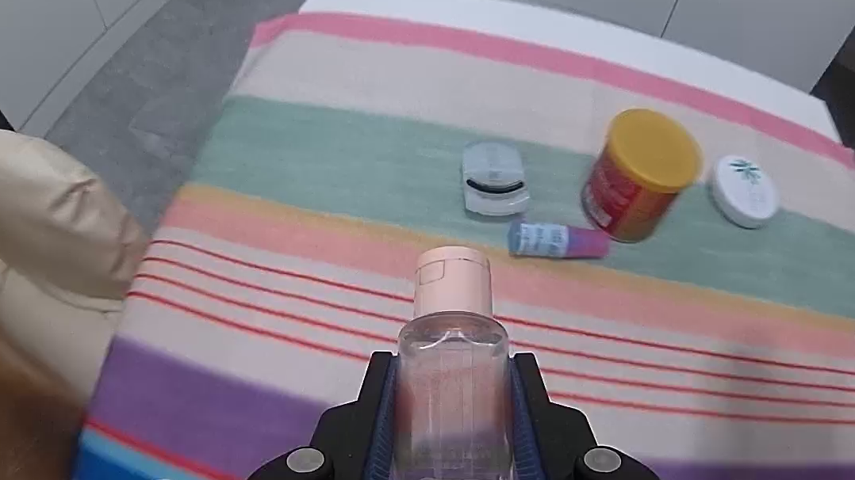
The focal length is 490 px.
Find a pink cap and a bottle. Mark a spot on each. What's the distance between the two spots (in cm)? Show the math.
Pink cap: at (453, 276), depth ≈ 12.2 cm
Bottle: at (453, 401), depth ≈ 11.1 cm
Offset in the image plane ≈ 2.9 cm
Depth offset = 12.2 − 11.1 = 1.1 cm
Total distance = √(offset in the image plane² + depth offset²) = √(2.9² + 1.1²) = 3.1 cm
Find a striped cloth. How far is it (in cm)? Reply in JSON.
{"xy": [704, 348], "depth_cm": 25.6}
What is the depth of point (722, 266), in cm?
28.5
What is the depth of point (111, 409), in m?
0.21
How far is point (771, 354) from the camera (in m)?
0.26
